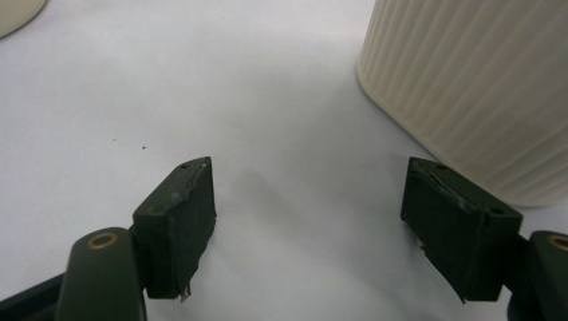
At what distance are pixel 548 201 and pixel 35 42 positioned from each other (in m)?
0.24

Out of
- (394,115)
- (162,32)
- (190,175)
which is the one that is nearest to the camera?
(190,175)

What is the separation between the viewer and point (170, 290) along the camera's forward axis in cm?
6.3

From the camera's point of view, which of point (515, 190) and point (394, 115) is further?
point (394, 115)

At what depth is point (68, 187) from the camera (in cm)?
11.0

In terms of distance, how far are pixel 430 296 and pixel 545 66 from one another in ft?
0.23

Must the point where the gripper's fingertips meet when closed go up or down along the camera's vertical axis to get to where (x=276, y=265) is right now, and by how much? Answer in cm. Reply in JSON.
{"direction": "down", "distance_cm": 2.8}

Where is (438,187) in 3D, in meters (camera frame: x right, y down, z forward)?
(0.039, 0.007, 0.074)

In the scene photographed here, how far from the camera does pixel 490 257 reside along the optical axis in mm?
62

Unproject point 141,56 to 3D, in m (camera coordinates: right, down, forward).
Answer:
(-0.071, -0.052, 0.144)

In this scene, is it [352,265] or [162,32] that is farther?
[162,32]

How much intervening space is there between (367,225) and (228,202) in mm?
51

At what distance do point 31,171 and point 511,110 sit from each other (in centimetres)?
16.8

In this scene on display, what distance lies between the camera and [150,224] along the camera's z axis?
0.06m

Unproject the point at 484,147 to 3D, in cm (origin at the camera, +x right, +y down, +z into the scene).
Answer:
(6.6, -0.4, 9.6)

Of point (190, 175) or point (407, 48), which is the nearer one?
point (190, 175)

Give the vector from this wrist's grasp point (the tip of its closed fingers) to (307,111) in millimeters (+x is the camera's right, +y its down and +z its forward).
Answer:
(2, -28, 15)

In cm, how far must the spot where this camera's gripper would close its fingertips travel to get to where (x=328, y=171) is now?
0.9

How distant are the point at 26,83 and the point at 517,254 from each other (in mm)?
194

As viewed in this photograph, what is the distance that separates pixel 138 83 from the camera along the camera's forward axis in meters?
0.14

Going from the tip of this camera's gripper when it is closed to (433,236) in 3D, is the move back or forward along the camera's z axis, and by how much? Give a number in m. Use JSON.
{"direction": "back", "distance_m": 0.036}

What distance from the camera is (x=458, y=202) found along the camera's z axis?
67mm

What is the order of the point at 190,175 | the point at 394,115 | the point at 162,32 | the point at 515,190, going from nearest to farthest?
the point at 190,175 < the point at 515,190 < the point at 394,115 < the point at 162,32

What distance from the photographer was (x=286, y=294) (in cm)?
9.2

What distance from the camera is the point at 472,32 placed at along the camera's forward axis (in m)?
0.08

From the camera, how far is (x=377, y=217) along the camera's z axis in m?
0.10

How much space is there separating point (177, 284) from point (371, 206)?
0.231ft
